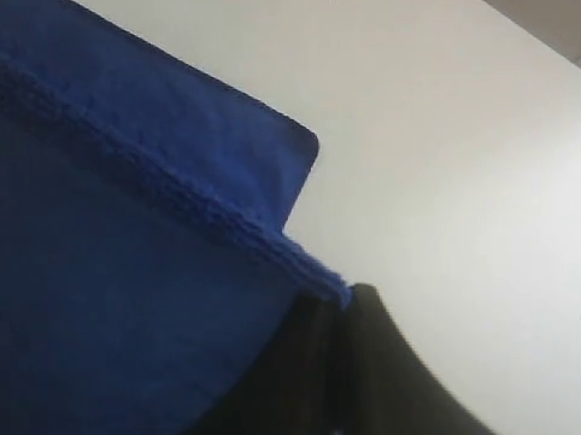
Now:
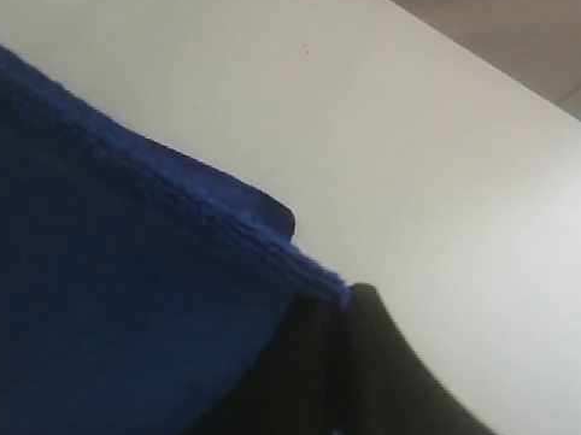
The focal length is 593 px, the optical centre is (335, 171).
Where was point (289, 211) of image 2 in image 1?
[314, 136]
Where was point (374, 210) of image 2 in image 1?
[390, 142]
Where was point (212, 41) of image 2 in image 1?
out of view
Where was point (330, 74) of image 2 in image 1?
[354, 16]
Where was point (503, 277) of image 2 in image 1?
[505, 210]
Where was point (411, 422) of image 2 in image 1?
on the gripper
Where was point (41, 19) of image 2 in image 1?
out of view
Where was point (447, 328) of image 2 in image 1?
[453, 250]
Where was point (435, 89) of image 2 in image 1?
[451, 36]
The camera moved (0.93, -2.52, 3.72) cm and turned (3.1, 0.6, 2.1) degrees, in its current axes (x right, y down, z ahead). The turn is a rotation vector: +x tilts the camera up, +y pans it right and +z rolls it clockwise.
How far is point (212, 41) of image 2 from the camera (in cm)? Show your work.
In image 1: out of view, so can't triangulate
Depth ≈ 41.8 cm
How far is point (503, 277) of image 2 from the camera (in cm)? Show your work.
In image 1: (505, 210)
Lens distortion: small
Corrected for the turn = (505, 210) rotated by (-3.1, -0.6, -2.1) degrees = (501, 236)
Disparity in y = 236 − 277 = -41 px
Pixels from centre = 236 − 171 = 65 px
Depth = (focal length × move down − pixels from centre × move ahead) / disparity = (593 × (-2.52) − 65 × 3.72) / (-41) = (-1494.36 − 241.8) / (-41) = -1736.16 / (-41) = 42.3 cm
